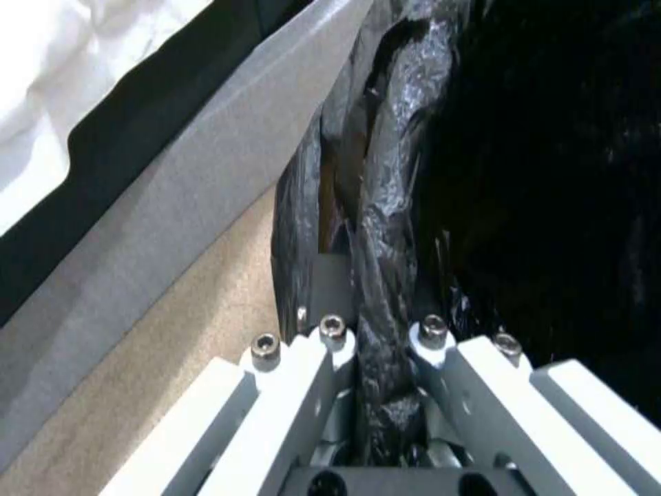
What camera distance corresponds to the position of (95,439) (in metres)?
0.453

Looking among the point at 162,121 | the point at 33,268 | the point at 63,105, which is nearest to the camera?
the point at 63,105

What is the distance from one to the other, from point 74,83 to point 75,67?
0.40 inches

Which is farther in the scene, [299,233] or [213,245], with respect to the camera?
[213,245]

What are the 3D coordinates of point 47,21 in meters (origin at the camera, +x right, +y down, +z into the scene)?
(-0.212, -0.128, 0.250)

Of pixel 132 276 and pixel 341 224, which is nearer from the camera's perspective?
pixel 341 224

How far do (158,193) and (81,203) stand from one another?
11.0cm

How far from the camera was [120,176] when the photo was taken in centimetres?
39.4

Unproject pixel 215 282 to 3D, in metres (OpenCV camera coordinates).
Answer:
(-0.189, 0.043, 0.554)

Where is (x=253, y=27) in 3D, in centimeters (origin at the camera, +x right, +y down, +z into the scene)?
(-11.6, -25.3, 51.3)

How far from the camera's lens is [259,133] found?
567mm

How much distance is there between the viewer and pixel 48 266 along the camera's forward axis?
35.3 cm

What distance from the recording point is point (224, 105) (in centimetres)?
49.3

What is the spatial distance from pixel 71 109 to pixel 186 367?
0.974 ft

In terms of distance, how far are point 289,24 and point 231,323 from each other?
38.0 cm

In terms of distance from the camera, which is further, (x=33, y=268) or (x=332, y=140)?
(x=33, y=268)

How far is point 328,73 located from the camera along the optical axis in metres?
0.636

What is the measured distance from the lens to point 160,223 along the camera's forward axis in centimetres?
48.7

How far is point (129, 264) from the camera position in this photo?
472 mm

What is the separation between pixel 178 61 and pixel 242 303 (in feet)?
0.889

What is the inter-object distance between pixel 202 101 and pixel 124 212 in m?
0.153

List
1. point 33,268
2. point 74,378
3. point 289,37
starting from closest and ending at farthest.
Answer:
point 33,268, point 74,378, point 289,37

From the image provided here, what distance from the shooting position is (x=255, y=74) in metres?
0.519
